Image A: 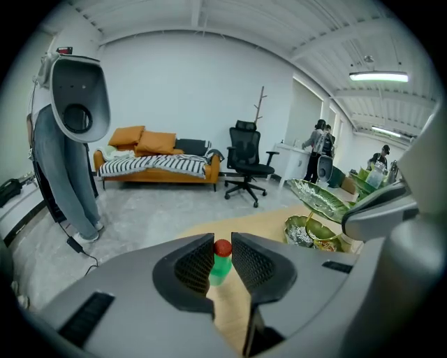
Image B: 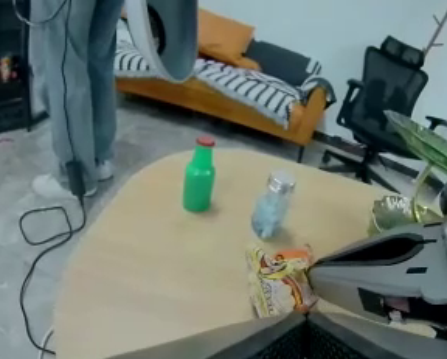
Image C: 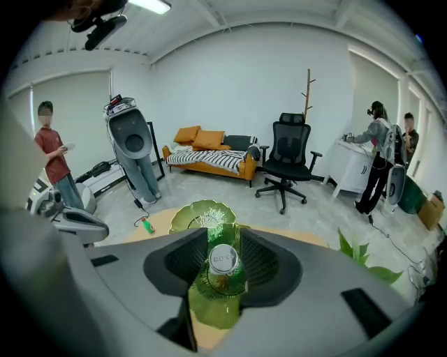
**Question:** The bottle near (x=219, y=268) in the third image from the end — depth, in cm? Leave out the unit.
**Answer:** 10.5

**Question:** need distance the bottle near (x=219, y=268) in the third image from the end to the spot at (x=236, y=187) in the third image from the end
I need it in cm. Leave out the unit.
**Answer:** 134.3

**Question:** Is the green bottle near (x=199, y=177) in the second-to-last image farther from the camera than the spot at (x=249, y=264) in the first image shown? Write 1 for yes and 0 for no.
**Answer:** 1

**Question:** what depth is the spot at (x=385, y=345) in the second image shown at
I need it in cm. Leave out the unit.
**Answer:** 5.5

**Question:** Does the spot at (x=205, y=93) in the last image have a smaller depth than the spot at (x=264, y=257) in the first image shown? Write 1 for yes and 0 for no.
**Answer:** 0

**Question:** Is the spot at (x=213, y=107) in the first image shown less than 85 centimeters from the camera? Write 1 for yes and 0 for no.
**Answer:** 0

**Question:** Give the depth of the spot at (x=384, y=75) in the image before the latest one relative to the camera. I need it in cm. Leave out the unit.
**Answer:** 136.7

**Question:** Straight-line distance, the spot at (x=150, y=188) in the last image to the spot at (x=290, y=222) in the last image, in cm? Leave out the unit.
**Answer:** 172.2

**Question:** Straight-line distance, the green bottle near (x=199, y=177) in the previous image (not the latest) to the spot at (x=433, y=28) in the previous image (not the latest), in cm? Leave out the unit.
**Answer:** 232.6

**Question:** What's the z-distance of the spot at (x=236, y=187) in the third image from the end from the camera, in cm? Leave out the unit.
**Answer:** 143.6

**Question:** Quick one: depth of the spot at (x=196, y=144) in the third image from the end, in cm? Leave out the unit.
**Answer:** 169.6

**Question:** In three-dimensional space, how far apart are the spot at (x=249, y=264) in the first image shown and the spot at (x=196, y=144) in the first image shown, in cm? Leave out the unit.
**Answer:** 182.0

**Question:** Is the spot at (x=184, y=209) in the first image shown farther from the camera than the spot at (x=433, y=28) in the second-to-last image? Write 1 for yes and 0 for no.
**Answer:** 0

